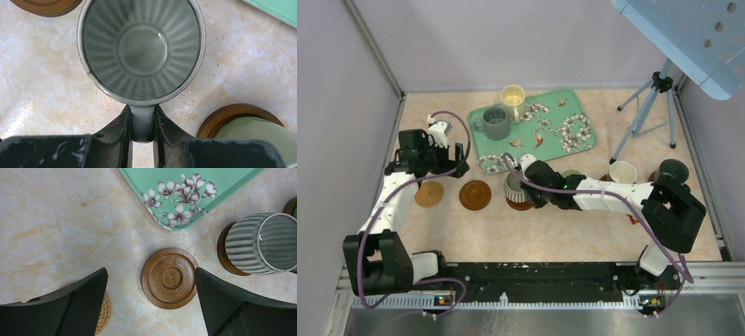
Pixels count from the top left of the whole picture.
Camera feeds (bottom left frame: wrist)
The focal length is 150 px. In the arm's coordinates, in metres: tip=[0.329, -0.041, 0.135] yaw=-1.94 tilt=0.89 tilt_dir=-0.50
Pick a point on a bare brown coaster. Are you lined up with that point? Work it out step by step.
Bare brown coaster: pixel (170, 278)
Where the gripper would land if lowered straight down: (140, 263)
Offset right in the image ≈ 0.054 m
Offset up in the image ≈ -0.026 m
Image right, in the arm's axes = (cos(yaw), sin(yaw)) = (cos(-1.94), sin(-1.94)) = (-0.361, -0.933)
Image up, in the arm's axes = (-sin(yaw), cos(yaw)) = (0.933, -0.361)
Move = offset right × image right + offset up × image up = 0.054 × (-0.361, -0.933) + (-0.026) × (0.933, -0.361) = (-0.044, -0.041) m
Target = tip + move = (0.329, -0.041) + (-0.044, -0.041) = (0.285, -0.082) m
Distance to move = √((-0.044)² + (-0.041)²) = 0.060 m
Lined up (within 0.02 m)? 0.060 ≥ 0.02, so no
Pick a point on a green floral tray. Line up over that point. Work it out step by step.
Green floral tray: pixel (228, 182)
Where the gripper would land if lowered straight down: (140, 263)
Offset right in the image ≈ 0.166 m
Offset up in the image ≈ 0.154 m
Image right, in the arm's axes = (cos(yaw), sin(yaw)) = (cos(-1.94), sin(-1.94)) = (-0.361, -0.933)
Image up, in the arm's axes = (-sin(yaw), cos(yaw)) = (0.933, -0.361)
Move = offset right × image right + offset up × image up = 0.166 × (-0.361, -0.933) + 0.154 × (0.933, -0.361) = (0.084, -0.210) m
Target = tip + move = (0.329, -0.041) + (0.084, -0.210) = (0.413, -0.251) m
Distance to move = √(0.084² + (-0.210)²) = 0.226 m
Lined up before moving (within 0.02 m)? 0.226 ≥ 0.02, so no
